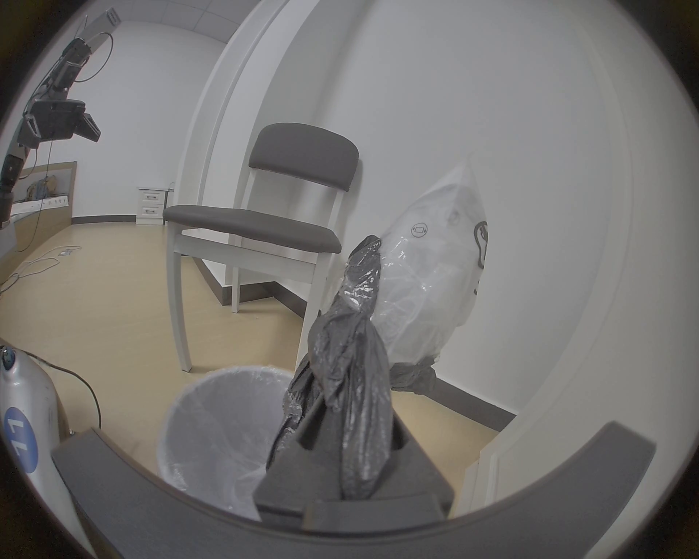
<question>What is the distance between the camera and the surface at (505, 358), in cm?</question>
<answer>43.4cm.</answer>
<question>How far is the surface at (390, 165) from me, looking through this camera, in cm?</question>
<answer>58.2cm.</answer>
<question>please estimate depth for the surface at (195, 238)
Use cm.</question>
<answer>30.0cm.</answer>
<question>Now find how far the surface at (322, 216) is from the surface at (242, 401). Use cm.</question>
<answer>69.0cm.</answer>
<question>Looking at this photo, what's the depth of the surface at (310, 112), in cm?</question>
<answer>71.4cm.</answer>
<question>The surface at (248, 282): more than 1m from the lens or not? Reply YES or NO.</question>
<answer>NO.</answer>
